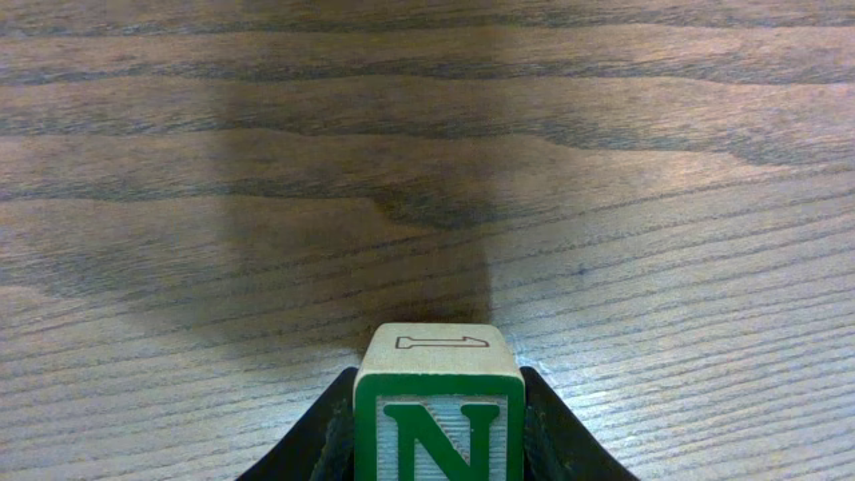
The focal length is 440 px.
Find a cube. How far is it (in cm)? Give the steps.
Position in the image: (437, 388)
Endpoints: (354, 402), (524, 402)
Size in pixels = 524 - 354 = 170 px
Actual size ≈ 3.0 cm
Distance = focal length × actual size / size in pixels = 440 × 3.0 / 170 = 7.8 cm
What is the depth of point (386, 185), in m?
0.10
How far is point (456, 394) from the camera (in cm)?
7.5
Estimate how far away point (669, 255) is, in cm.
11.5
